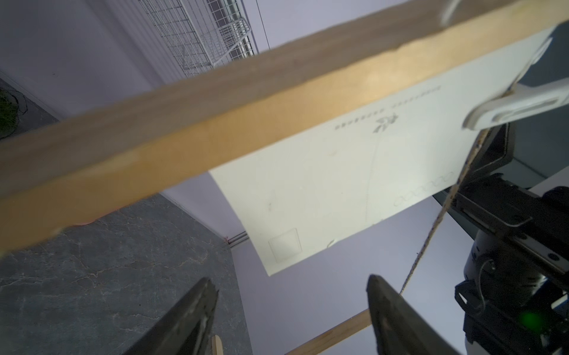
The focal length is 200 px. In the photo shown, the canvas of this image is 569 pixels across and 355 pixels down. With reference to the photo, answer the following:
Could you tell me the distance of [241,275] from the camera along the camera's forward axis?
0.858 meters

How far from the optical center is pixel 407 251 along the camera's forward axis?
0.811m

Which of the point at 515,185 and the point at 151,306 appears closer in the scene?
the point at 515,185

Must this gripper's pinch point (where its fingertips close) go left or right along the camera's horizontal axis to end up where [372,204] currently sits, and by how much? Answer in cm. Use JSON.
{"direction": "right", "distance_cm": 5.9}

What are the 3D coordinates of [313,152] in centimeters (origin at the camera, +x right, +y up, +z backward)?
(1.1, 0.9, -8.6)

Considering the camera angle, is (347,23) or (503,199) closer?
(347,23)

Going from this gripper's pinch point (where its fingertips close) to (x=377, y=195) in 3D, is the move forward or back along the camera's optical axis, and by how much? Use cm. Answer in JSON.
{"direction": "forward", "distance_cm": 3.7}

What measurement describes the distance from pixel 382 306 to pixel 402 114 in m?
0.075

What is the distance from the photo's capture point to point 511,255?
0.594 ft

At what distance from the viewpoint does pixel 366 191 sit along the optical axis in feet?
0.409

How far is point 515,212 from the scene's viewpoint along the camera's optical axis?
0.529ft

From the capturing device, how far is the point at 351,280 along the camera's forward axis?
788mm

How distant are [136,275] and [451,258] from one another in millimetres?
995

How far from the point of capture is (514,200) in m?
0.163

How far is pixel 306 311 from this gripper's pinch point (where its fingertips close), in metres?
0.789

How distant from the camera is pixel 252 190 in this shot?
0.086 metres

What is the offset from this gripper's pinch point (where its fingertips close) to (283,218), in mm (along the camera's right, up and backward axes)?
(-2, 28, -13)

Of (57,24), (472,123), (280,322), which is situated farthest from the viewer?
(280,322)

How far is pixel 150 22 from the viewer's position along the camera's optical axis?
14.66 inches

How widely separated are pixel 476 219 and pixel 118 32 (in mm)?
590

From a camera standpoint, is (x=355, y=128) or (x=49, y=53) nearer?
(x=355, y=128)

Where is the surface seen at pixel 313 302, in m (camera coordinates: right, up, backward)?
(0.102, -0.459, -0.766)

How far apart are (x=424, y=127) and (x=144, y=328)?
49.3 cm

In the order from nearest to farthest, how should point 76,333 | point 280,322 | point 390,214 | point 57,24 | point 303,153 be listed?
1. point 303,153
2. point 390,214
3. point 76,333
4. point 57,24
5. point 280,322

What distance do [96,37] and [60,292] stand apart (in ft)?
1.275

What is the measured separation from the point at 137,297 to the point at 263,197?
0.430 metres

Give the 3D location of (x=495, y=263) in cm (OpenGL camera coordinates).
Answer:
(20.9, -8.3, -19.9)
